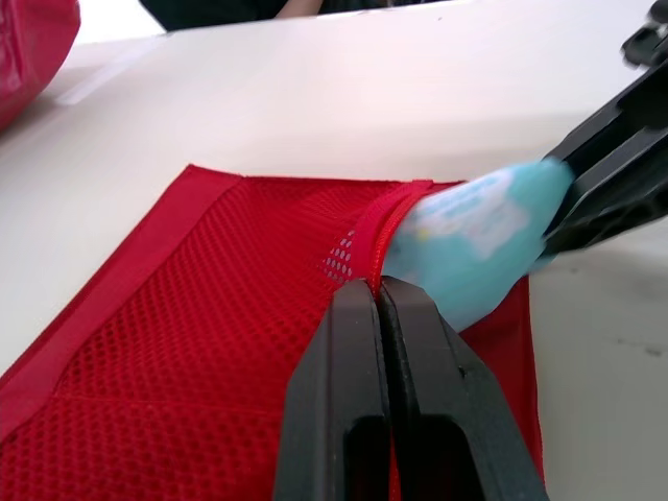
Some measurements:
Point <199, 295> sits 164 mm from the camera.
Measured from the camera, point <209, 200> is 219 mm away.
In terms of distance to the camera, between point <578, 221> and point <119, 311> the larger belongs to point <119, 311>.
The vector from point <119, 311> to point <355, 323> has a length of 139 mm.
The distance from the camera to point <355, 323> comes out to 71 mm.
Between point <376, 371> and point <318, 280>, the one lying at greater depth is point <318, 280>.
Going straight from point <578, 221> to point <199, 295> covers 139 mm.
